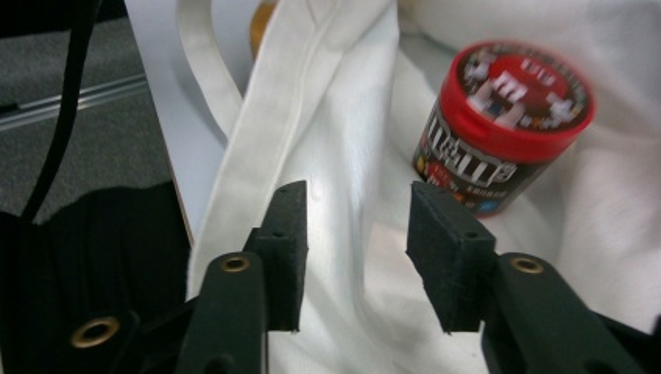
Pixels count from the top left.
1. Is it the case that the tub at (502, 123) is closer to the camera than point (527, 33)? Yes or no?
Yes.
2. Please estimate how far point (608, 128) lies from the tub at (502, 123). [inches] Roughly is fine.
4
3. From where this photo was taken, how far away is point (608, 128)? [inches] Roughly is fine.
8
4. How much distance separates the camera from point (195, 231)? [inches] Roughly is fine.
7
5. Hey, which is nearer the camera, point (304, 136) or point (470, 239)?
point (470, 239)
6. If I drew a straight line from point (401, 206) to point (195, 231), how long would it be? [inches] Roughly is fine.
5
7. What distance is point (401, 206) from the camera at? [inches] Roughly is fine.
7
